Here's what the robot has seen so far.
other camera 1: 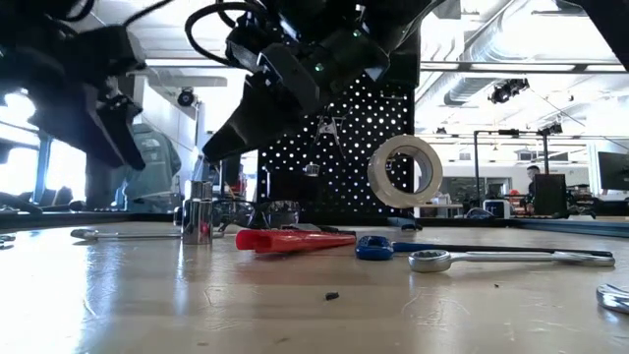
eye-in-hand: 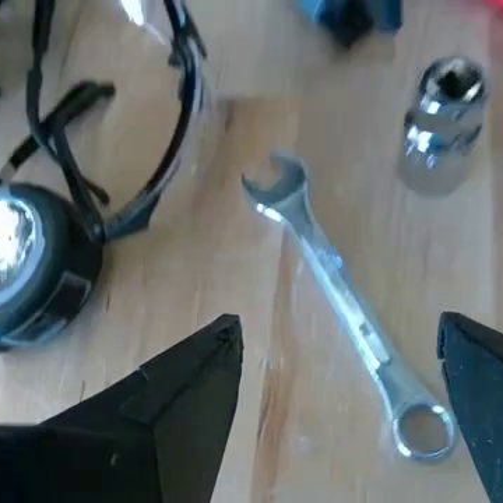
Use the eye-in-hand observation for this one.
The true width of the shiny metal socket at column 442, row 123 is 1.0 in.
